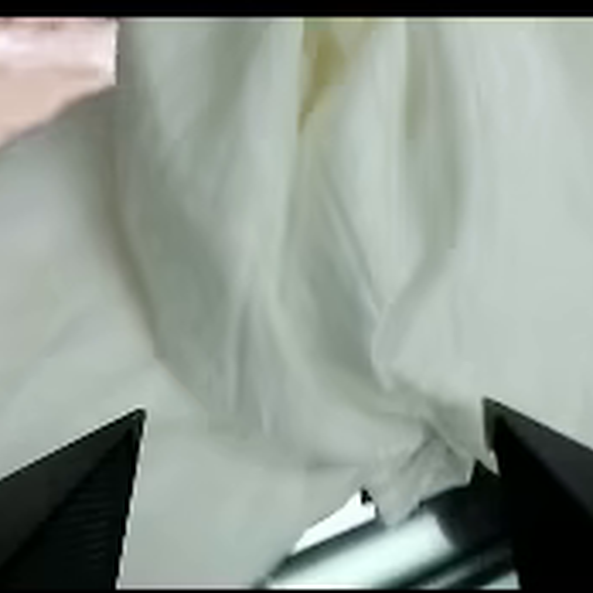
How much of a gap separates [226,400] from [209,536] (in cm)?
5.4

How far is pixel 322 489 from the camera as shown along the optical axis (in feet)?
1.133

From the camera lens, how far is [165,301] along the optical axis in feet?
1.066

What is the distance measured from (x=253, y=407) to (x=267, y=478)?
0.033m

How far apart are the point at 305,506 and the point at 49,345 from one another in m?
0.125

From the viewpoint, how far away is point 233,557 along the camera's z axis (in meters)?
0.327

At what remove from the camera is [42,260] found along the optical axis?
311mm

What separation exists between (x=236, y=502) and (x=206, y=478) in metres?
0.017

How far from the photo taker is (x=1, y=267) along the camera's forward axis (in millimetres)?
304

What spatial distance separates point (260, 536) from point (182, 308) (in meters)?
0.099

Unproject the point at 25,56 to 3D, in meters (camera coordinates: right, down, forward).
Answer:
(-0.106, -0.094, 0.321)

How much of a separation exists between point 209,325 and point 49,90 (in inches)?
4.45

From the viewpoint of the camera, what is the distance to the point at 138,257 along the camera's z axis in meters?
0.326

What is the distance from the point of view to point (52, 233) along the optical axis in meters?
0.314

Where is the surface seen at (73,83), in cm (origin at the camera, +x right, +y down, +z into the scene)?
(-8.9, -8.5, 32.9)

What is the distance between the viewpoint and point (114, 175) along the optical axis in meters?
0.330

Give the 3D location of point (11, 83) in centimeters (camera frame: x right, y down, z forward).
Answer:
(-11.1, -8.3, 32.0)

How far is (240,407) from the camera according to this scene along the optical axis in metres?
0.328
